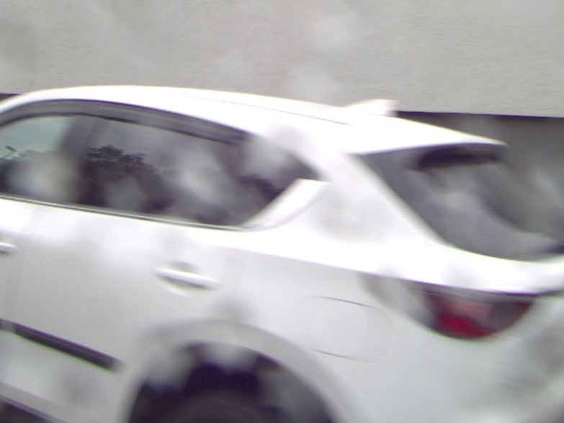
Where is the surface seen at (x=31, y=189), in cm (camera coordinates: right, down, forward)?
(-103, -9, 289)

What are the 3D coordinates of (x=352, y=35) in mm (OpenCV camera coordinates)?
(788, -1913, 7915)

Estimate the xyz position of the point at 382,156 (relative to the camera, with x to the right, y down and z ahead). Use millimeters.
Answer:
(317, -171, 2249)

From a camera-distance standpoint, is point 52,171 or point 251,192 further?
point 52,171

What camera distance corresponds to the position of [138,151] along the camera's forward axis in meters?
2.69

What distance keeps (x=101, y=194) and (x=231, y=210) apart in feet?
2.03

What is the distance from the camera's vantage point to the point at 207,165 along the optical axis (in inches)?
100

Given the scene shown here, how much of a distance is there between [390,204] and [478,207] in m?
0.26

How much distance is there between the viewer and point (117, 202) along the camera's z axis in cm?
271

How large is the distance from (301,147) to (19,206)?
123 cm

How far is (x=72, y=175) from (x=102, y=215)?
350 mm

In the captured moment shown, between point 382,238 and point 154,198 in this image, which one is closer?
point 382,238

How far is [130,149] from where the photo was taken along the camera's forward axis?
274 cm

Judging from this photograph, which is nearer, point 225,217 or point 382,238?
point 382,238

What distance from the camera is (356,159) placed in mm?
2315

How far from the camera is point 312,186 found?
2.32 meters

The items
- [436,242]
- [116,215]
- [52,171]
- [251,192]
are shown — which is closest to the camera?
[436,242]

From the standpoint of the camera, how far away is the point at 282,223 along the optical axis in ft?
7.72

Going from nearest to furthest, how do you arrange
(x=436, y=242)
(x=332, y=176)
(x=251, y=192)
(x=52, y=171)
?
(x=436, y=242) < (x=332, y=176) < (x=251, y=192) < (x=52, y=171)

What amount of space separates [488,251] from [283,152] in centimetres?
74

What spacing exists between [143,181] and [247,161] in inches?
16.6

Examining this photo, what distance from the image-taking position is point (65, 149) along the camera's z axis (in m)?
2.85

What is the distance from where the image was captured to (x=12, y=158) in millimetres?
3035
